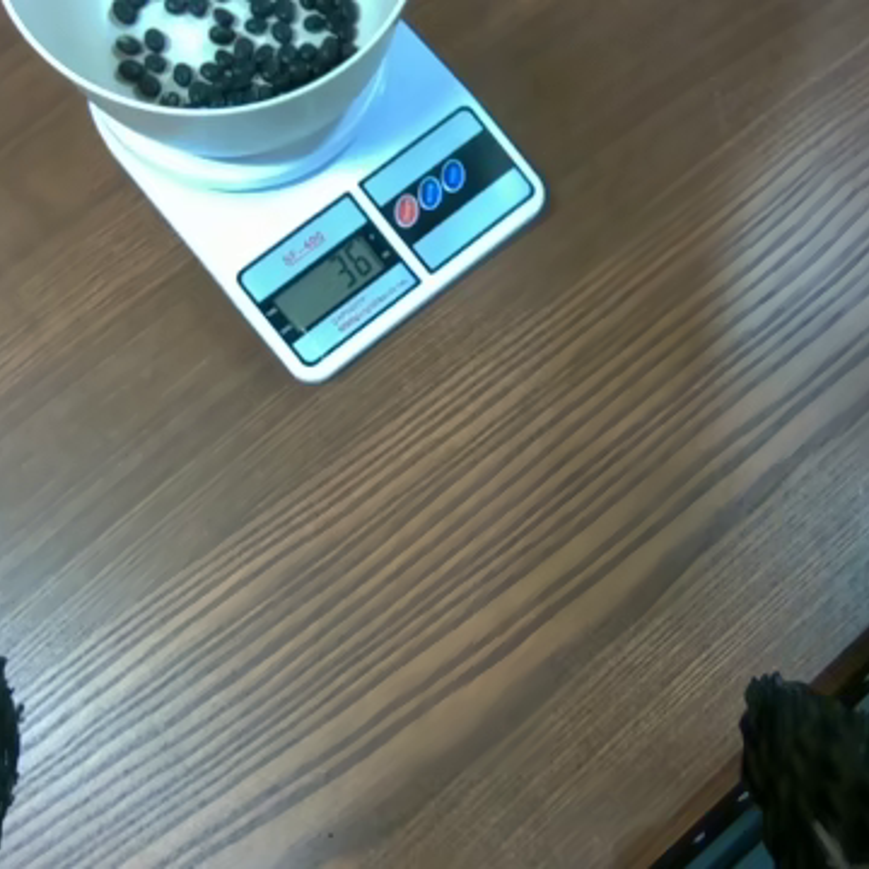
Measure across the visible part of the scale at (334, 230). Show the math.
True size ≈ 15.0 cm
Opposite edges: (198, 255), (438, 61)
Size in the image = √((438 − 198)² + (255 − 61)²) = 309 px
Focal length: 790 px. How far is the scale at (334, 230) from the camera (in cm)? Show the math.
Distance = focal length × true size / size in the image = 790 × 15.0 / 309 = 38.3 cm
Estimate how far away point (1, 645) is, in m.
0.349
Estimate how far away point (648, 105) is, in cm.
40.3
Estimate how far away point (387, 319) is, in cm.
36.3
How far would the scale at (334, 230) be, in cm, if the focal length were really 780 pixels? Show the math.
Distance = focal length × true size / size in the image = 780 × 15.0 / 309 = 37.9 cm
